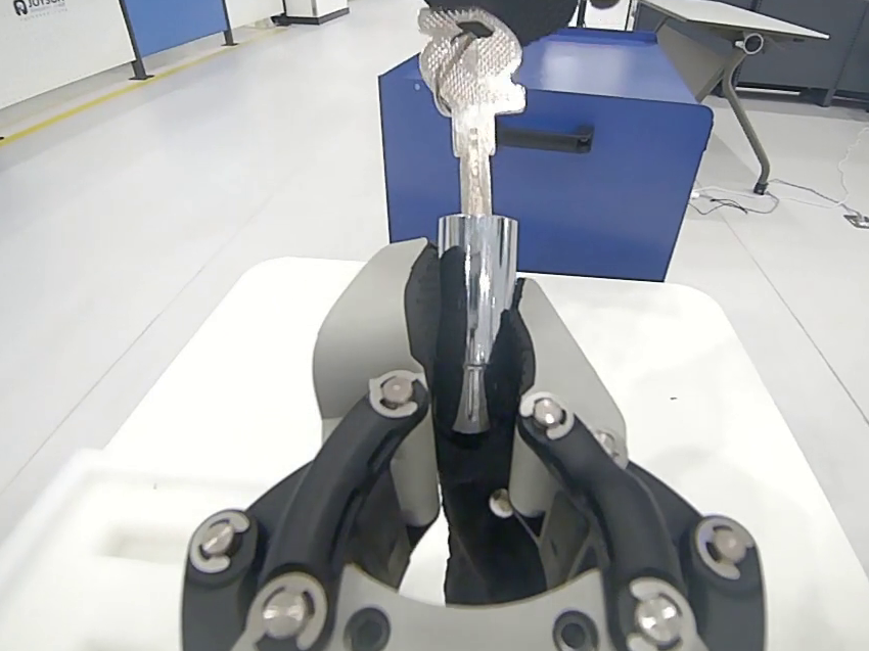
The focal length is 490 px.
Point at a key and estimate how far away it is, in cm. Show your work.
Pixel: (473, 54)
Edge pixels: (441, 113), (524, 105)
Size in the image = sqrt((524 - 441)^2 + (113 - 105)^2) = 83 px
Physical size ≈ 2.1 cm
Depth = focal length * physical size / size in the image = 490 * 2.1 / 83 = 12.4 cm
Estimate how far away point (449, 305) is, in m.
0.111
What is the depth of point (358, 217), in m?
2.034
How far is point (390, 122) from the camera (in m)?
0.633
